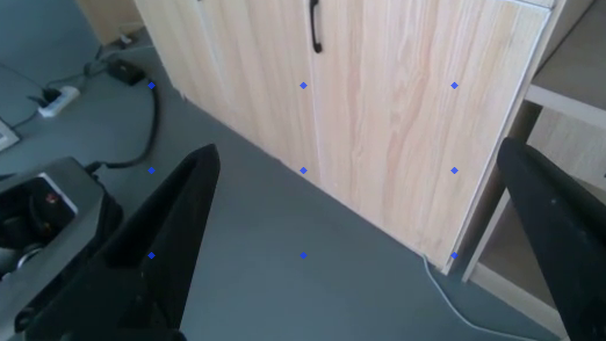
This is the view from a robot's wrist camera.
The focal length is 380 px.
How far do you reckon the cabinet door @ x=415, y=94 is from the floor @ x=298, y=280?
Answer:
Around 58.5 centimeters, point to point.
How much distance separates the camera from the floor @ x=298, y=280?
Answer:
The camera is 101.6 centimeters from the floor @ x=298, y=280.
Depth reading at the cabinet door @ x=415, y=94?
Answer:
Roughly 67.8 centimeters.
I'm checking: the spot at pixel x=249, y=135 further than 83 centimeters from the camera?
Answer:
yes
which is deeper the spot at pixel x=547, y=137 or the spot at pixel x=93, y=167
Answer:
My answer is the spot at pixel x=93, y=167.
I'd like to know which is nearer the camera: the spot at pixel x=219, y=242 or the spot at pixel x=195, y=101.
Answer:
The spot at pixel x=219, y=242 is closer to the camera.
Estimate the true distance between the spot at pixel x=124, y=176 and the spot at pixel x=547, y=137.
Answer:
~117.4 centimeters
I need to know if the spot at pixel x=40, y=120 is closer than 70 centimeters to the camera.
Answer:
no
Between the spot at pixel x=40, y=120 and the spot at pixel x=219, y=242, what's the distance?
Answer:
Roughly 91.3 centimeters in a straight line.
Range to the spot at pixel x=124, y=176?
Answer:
The depth is 125.7 centimeters.
